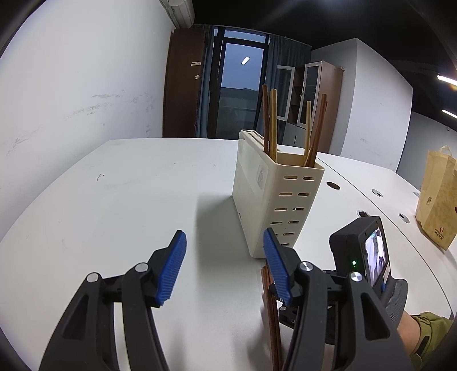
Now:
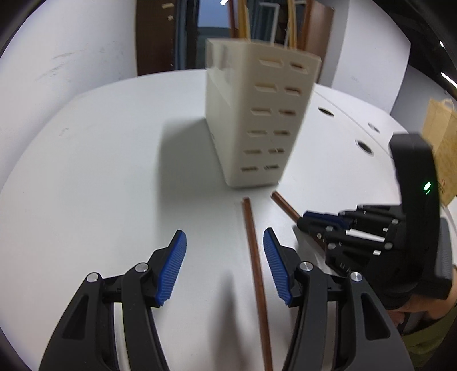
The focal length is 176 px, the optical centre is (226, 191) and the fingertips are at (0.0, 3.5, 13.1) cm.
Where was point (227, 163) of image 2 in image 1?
[252, 241]
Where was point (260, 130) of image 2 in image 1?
[279, 222]
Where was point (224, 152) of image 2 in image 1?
[250, 232]
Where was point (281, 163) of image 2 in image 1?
[291, 242]
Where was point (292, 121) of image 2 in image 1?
[301, 213]
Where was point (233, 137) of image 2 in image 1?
[260, 227]
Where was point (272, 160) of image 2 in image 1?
[285, 240]
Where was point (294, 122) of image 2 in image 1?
[303, 214]
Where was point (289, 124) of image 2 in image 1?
[299, 216]
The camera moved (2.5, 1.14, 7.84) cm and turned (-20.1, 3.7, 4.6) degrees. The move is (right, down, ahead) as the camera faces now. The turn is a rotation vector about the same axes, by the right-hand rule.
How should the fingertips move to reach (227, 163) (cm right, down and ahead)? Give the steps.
In image 1: (252, 241)
Lens distortion: too large to triangulate
Depth by eye: about 19.4 cm
Right of the camera = (x - centre x) * depth / focal length = (227 - 226) * 19.4 / 176 = 0.1 cm
Down from the camera = (y - centre y) * depth / focal length = (163 - 191) * 19.4 / 176 = -3.1 cm
From the fingertips = (right, down, depth) - fingertips = (0.1, -3.1, 19.4) - (0.0, 3.5, 13.1) = (0.1, -6.6, 6.3) cm
Between the fingers? no
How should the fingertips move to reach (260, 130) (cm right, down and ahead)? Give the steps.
In image 1: (279, 222)
Lens distortion: too large to triangulate
Depth by eye: about 14.8 cm
Right of the camera: about 3.0 cm
Down from the camera: about -5.5 cm
From the fingertips = (right, down, depth) - fingertips = (3.0, -5.5, 14.8) - (0.0, 3.5, 13.1) = (3.0, -9.0, 1.7) cm
Between the fingers? no
